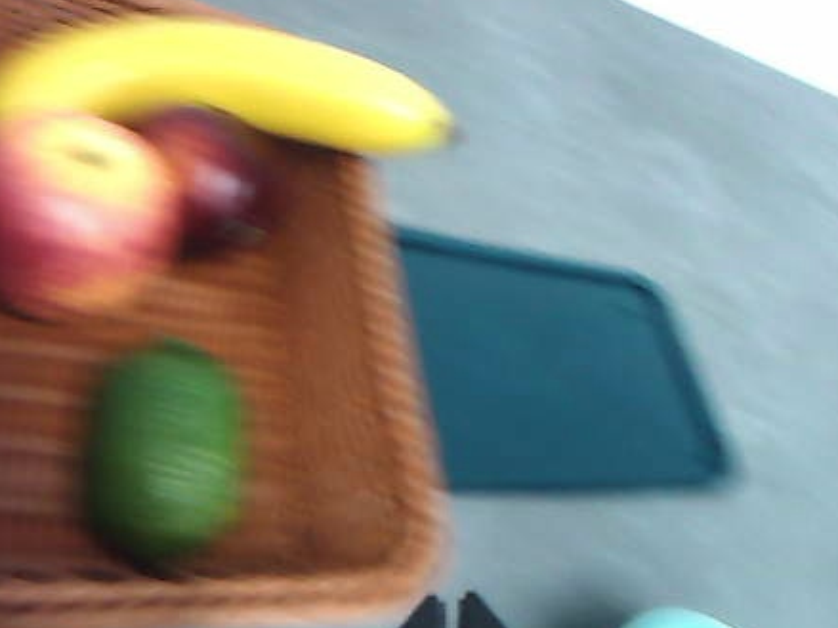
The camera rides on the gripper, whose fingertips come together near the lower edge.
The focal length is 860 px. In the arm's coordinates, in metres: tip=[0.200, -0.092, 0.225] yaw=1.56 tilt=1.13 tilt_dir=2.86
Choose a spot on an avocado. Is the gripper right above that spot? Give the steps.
Avocado: pixel (165, 457)
Going straight down, the gripper lands: below the picture
Error right in the picture ≈ -0.029 m
Error up in the picture ≈ 0.118 m
Picture right, in the arm's axes = (cos(yaw), sin(yaw)) = (cos(1.56), sin(1.56)) = (0.011, 1.000)
Picture up, in the arm's axes = (-sin(yaw), cos(yaw)) = (-1.000, 0.011)
Move = error right · picture right + error up · picture up = -0.029 · (0.011, 1.000) + 0.118 · (-1.000, 0.011) = (-0.118, -0.028) m
New position = tip + move = (0.200, -0.092) + (-0.118, -0.028) = (0.082, -0.120) m
Distance to move = √((-0.118)² + (-0.028)²) = 0.121 m
Lined up (within 0.02 m)? 0.121 ≥ 0.02, so no
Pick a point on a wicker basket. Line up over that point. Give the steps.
Wicker basket: pixel (342, 373)
Going straight down, the gripper lands: below the picture
Error right in the picture ≈ 0.031 m
Error up in the picture ≈ 0.187 m
Picture right, in the arm's axes = (cos(yaw), sin(yaw)) = (cos(1.56), sin(1.56)) = (0.011, 1.000)
Picture up, in the arm's axes = (-sin(yaw), cos(yaw)) = (-1.000, 0.011)
Move = error right · picture right + error up · picture up = 0.031 · (0.011, 1.000) + 0.187 · (-1.000, 0.011) = (-0.187, 0.033) m
New position = tip + move = (0.200, -0.092) + (-0.187, 0.033) = (0.013, -0.059) m
Distance to move = √((-0.187)² + 0.033²) = 0.190 m
Already lined up (within 0.02 m)? 0.190 ≥ 0.02, so no
